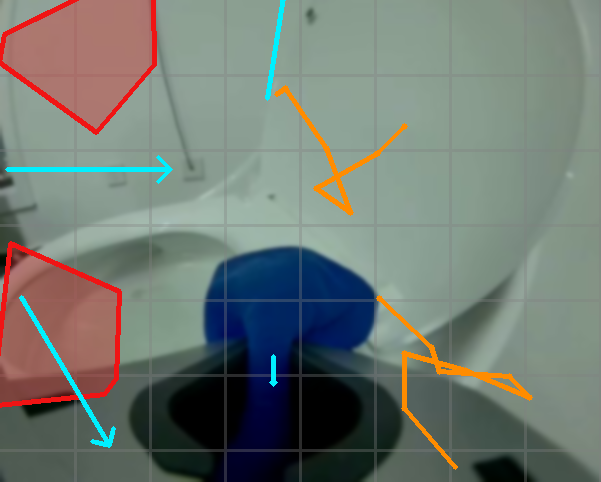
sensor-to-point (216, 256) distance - 32.4 cm
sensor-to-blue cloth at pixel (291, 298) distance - 10.4 cm
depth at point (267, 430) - 8.0 cm
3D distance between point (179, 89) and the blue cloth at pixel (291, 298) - 85.4 cm
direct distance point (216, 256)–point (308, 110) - 26.8 cm
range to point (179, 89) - 55.6 cm
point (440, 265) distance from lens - 12.3 cm
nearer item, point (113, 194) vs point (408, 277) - point (408, 277)
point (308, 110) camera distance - 25.0 cm
